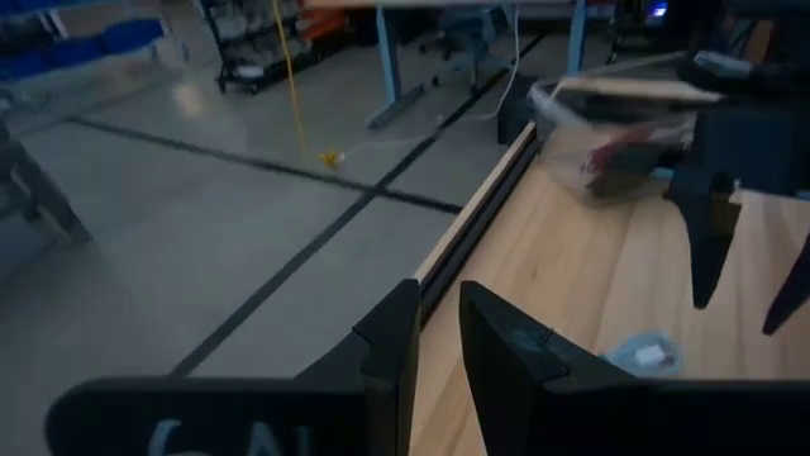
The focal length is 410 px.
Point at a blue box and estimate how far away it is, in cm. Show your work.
Location: (128, 36)
Opposite edges: (101, 42), (161, 27)
Size in pixels = sqrt((161 - 101)**2 + (42 - 27)**2) = 62 px
Physical size ~ 66.1 cm
Depth = focal length * physical size / size in pixels = 410 * 66.1 / 62 = 437.1 cm
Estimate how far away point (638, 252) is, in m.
0.396
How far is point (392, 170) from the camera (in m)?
2.357
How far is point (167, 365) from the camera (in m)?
1.435
